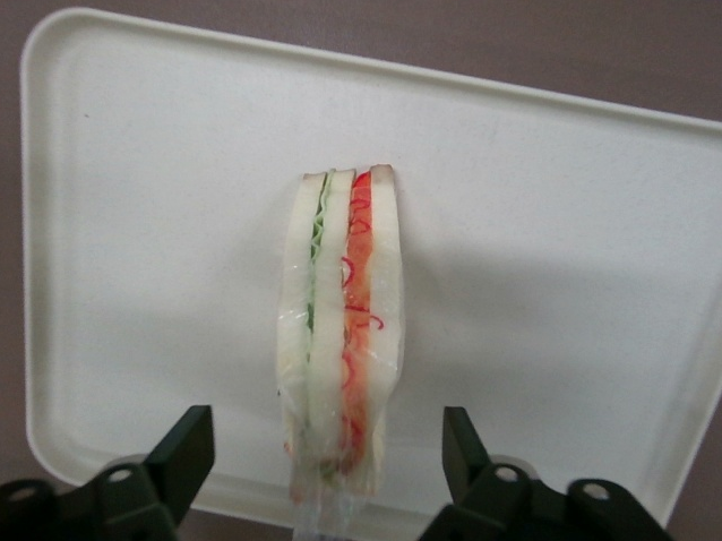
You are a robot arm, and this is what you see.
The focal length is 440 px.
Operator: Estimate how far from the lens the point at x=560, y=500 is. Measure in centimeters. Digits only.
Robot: 10.3
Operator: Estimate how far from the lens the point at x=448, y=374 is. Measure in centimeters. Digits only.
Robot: 24.3
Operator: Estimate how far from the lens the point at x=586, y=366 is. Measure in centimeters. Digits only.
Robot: 23.6
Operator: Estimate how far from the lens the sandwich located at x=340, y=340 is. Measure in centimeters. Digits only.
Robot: 16.4
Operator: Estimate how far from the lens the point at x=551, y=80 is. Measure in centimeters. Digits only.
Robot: 20.7
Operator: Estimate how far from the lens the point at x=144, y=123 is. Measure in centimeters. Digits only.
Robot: 22.6
